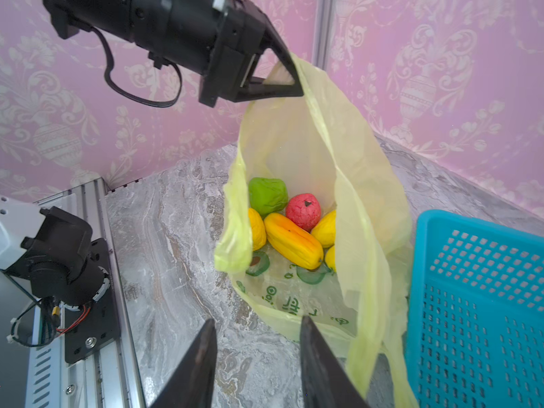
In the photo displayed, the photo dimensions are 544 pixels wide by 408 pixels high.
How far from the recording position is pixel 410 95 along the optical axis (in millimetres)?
595

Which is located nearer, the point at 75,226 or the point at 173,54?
the point at 173,54

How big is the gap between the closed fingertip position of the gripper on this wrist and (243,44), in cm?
16.6

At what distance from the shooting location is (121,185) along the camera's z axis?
0.615 metres

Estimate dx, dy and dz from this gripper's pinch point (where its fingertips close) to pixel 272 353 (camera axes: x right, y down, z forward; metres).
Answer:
(0.007, 0.144, 0.225)

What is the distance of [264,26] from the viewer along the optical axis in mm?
155

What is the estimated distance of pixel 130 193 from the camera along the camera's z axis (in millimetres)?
531

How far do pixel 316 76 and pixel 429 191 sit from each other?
0.441 meters

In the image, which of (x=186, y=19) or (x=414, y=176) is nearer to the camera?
(x=186, y=19)

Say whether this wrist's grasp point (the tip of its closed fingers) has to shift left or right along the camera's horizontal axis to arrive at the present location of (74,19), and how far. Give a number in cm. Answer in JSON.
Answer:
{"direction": "left", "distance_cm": 13.6}

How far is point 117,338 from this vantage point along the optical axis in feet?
1.077

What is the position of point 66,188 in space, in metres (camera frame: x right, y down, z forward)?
(-0.518, -0.036, 0.538)

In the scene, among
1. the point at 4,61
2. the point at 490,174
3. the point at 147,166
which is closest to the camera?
the point at 4,61

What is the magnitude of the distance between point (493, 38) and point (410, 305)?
495mm

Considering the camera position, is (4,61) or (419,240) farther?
(4,61)

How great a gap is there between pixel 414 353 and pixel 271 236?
24.0 centimetres

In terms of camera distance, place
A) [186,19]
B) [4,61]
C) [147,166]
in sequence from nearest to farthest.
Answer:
[186,19]
[4,61]
[147,166]

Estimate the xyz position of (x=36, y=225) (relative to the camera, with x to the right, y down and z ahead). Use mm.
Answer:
(-288, 25, 260)

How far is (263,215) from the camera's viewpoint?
43.5cm

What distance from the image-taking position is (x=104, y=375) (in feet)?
0.982

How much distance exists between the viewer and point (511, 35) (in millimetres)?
421

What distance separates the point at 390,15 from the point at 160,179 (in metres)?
0.671

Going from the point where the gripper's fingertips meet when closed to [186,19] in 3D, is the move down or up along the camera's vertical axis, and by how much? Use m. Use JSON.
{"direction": "up", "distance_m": 0.170}

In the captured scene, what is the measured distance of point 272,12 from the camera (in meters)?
0.596

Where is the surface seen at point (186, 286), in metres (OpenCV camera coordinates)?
(-0.146, 0.130, 0.382)

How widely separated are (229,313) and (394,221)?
26.4 centimetres

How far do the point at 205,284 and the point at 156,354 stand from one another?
0.110 metres
